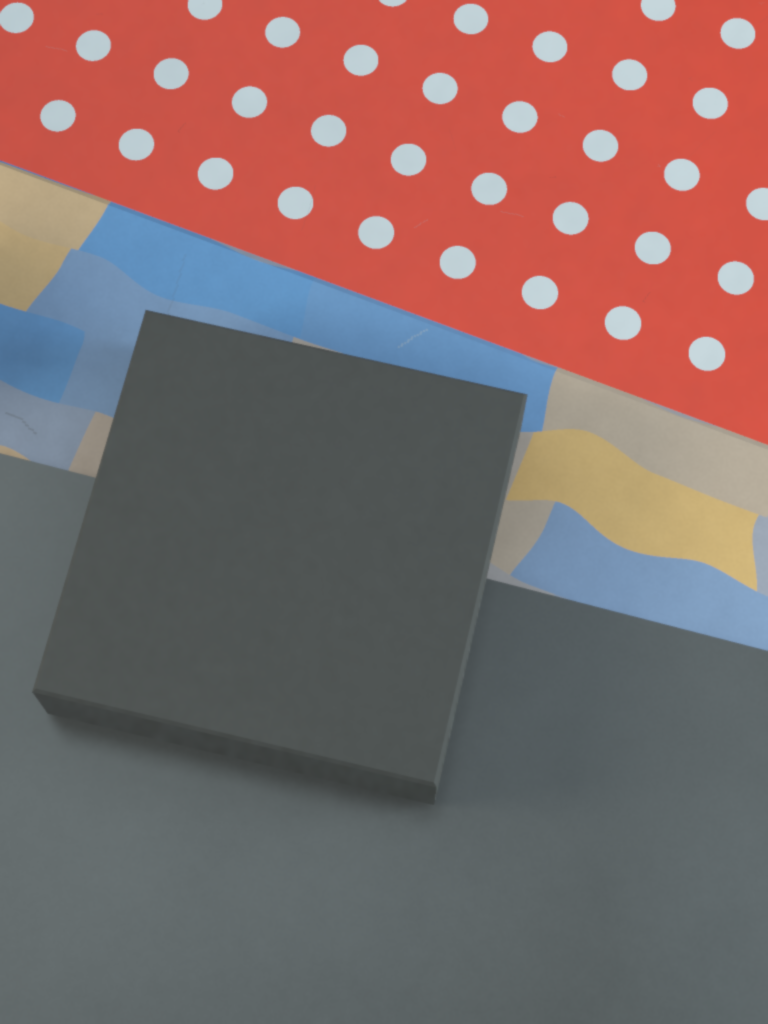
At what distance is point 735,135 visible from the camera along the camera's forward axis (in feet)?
4.53

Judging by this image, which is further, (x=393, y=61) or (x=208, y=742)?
(x=393, y=61)

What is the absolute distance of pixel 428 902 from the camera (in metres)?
0.46

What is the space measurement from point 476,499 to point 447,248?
90.6 cm

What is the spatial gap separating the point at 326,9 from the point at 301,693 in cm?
103.2

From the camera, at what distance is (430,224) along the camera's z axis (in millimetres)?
1359

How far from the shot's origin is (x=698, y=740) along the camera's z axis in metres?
0.47

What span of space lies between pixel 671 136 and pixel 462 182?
145mm

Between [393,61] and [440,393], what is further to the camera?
[393,61]

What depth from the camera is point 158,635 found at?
1.491 ft

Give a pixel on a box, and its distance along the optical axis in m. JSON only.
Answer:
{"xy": [284, 556], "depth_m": 0.460}

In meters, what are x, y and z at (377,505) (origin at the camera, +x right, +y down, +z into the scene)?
(-0.001, -0.001, 0.464)

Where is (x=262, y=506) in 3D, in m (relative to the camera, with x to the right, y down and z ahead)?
(-0.027, -0.001, 0.464)

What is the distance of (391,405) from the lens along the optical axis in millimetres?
471

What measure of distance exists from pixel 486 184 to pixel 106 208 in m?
0.88

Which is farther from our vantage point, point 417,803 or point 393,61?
point 393,61

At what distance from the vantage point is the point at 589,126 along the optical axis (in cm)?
138.1

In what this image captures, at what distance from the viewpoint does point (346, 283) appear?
1.35m
